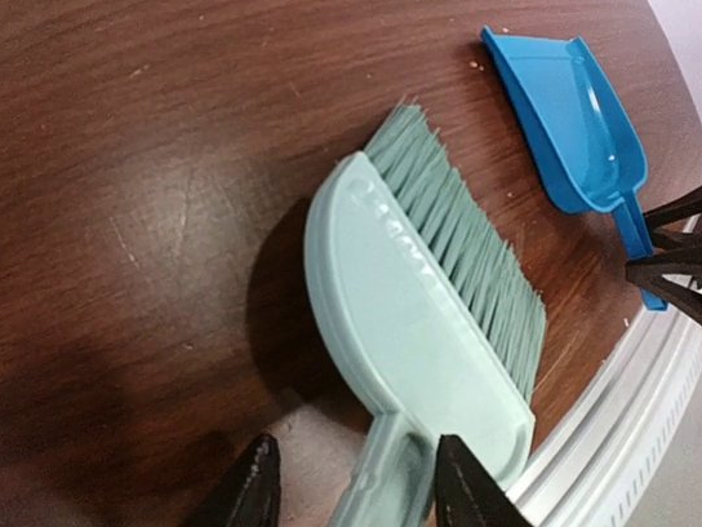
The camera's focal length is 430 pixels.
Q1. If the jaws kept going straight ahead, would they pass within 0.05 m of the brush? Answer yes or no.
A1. Yes.

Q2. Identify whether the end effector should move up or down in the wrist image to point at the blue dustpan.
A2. Up.

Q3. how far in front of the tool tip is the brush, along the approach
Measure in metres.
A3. 0.042 m.

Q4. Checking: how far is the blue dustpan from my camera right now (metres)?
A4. 0.241 m.

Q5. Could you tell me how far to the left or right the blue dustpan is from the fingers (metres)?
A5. Right 0.141 m.

